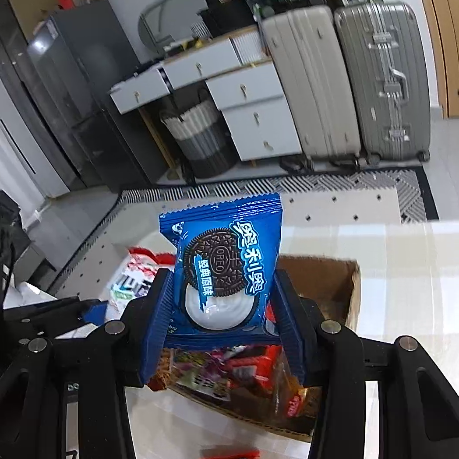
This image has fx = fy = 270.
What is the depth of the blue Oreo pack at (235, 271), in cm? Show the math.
True span ≈ 4.4 cm
Edges: (173, 275), (274, 270)
Apparent span = √((274 - 173)² + (275 - 270)²) = 101 px
Distance = focal length × true span / apparent span = 270 × 4.4 / 101 = 11.8 cm
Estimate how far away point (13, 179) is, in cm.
267.2
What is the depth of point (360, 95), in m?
1.048
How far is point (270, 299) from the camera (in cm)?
10.8
